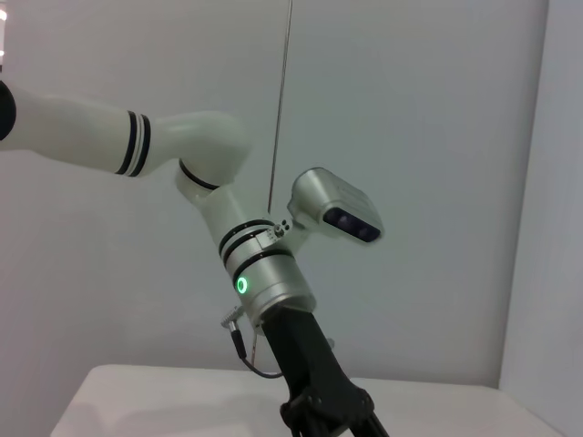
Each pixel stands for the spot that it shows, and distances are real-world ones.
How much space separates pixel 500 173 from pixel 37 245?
633 mm

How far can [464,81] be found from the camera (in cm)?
74.8

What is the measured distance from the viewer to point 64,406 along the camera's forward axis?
2.522 feet

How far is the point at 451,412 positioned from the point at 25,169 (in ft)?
2.045

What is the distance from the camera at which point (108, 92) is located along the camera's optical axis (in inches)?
28.02

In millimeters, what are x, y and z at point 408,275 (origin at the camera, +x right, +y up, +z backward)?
(156, -78, -777)

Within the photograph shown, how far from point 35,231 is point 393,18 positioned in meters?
0.549

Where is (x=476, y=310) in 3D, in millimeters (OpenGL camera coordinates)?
(256, -130, -792)

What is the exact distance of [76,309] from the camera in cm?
74.9

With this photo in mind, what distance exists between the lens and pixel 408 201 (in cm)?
76.3

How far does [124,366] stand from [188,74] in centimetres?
38.5

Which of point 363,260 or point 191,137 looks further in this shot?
point 363,260

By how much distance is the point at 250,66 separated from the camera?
0.721 m

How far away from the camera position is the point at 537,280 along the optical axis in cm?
71.3

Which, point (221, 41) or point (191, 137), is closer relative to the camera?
point (191, 137)

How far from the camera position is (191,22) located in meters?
0.708

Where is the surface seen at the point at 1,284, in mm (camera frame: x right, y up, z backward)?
(-395, -86, -742)

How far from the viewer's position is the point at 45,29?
27.42 inches

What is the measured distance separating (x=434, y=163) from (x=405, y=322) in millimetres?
228

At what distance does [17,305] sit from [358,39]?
575mm
